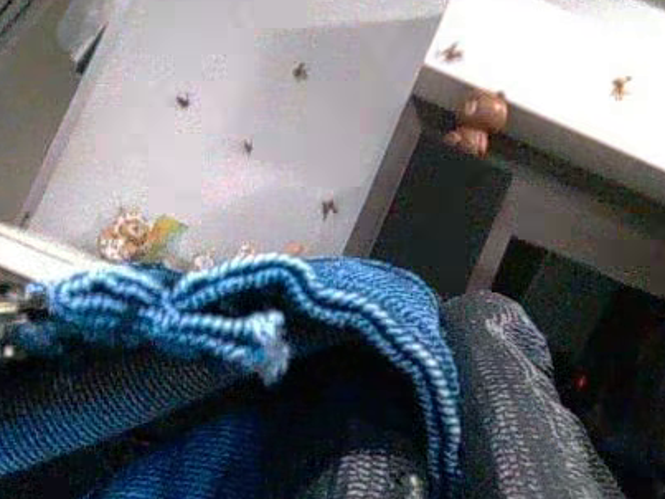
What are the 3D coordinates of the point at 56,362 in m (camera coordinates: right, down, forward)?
(-0.031, 0.013, 0.075)

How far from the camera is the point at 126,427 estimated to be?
73 mm

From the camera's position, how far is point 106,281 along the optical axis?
7.3cm

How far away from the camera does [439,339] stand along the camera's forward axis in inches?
2.79

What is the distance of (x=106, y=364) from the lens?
0.074m

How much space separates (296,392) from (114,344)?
0.82 inches

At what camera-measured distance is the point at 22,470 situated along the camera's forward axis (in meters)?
0.076

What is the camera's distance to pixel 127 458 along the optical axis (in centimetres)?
7.8

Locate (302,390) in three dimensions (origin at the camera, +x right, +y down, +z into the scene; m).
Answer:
(-0.003, 0.016, 0.072)

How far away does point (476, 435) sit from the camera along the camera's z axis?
62mm

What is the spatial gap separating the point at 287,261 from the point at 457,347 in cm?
2.1

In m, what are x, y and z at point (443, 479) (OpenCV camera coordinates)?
(0.010, 0.022, 0.062)

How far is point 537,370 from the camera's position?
0.234ft

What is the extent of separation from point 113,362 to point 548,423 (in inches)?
1.84

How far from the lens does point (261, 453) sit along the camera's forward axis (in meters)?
0.075

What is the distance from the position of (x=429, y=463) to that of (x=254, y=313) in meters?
0.023
